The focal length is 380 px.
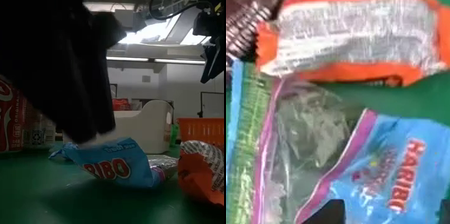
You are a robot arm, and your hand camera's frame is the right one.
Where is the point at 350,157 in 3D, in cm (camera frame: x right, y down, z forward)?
(0.4, 1.6, 13.5)

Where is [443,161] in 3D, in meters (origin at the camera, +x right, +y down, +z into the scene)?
(0.032, 0.015, 0.115)

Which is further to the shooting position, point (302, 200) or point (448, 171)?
point (302, 200)

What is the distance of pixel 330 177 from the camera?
137 mm

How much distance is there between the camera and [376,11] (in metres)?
0.130

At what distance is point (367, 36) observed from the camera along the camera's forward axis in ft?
0.416

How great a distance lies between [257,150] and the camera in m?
0.145

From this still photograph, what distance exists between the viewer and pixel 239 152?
14.9 cm

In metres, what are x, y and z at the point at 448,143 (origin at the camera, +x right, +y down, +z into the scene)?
(0.033, 0.010, 0.115)

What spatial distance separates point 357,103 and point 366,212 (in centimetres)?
4.3

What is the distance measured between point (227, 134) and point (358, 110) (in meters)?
0.057

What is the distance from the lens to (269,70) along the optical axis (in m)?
0.131

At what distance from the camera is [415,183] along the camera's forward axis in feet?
0.388

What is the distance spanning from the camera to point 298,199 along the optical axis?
14.0cm

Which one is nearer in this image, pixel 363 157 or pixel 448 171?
pixel 448 171

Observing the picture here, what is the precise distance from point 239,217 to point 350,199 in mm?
48

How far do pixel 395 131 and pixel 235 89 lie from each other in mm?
63

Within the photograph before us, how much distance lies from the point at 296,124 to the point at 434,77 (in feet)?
0.177

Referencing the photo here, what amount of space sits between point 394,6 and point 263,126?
6.3cm

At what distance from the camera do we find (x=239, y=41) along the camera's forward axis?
0.150 meters
